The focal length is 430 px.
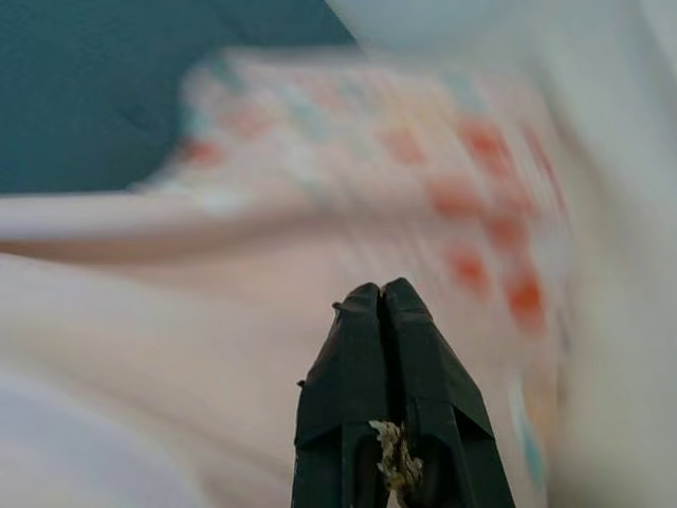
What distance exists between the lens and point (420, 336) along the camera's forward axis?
0.078 metres

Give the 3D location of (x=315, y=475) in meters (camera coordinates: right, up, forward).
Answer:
(-0.003, -0.032, 0.061)

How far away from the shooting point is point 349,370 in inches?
2.82

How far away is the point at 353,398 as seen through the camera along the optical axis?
2.64 inches

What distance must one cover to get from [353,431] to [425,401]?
0.041 feet

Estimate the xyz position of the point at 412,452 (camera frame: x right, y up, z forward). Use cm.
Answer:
(1.1, -3.1, 6.5)

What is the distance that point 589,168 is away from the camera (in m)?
0.299

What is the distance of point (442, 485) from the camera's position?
0.062 meters

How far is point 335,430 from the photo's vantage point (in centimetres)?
6.4

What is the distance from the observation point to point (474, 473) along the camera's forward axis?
0.062 meters

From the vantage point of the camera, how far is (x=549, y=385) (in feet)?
0.729

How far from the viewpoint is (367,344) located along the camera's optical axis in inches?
3.05

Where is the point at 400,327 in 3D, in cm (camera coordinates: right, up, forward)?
(1.2, -1.4, 8.0)
